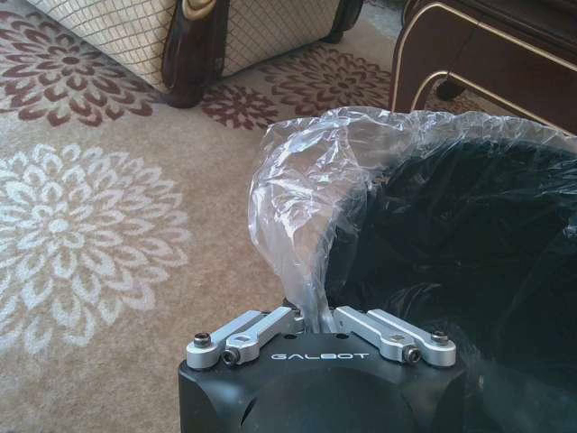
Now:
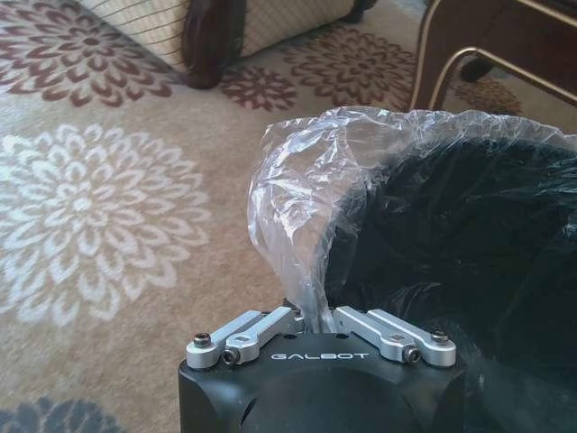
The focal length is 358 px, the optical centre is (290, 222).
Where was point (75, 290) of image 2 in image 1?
[48, 316]
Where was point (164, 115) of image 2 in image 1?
[144, 135]
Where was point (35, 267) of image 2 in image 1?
[6, 292]
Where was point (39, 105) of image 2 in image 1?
[15, 124]
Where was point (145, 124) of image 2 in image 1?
[125, 144]
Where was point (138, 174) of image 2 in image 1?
[116, 194]
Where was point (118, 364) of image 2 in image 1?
[93, 392]
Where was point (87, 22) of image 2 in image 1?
[66, 41]
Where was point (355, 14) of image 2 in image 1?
[335, 35]
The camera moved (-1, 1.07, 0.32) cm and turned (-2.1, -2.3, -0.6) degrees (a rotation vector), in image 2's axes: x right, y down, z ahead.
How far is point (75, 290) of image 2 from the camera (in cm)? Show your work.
In image 1: (48, 316)
Lens distortion: small
With the camera's turn undone = (48, 316) rotated by (2.1, 2.3, 0.6) degrees = (69, 298)
Disparity in y = 298 - 290 = 8 px, too small to triangulate
Estimated depth ≈ 55.0 cm
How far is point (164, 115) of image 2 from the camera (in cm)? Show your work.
In image 1: (144, 135)
Lens distortion: small
With the camera's turn undone = (144, 135) rotated by (2.1, 2.3, 0.6) degrees = (160, 121)
Disparity in y = 121 - 115 = 6 px, too small to triangulate
Estimated depth ≈ 85.0 cm
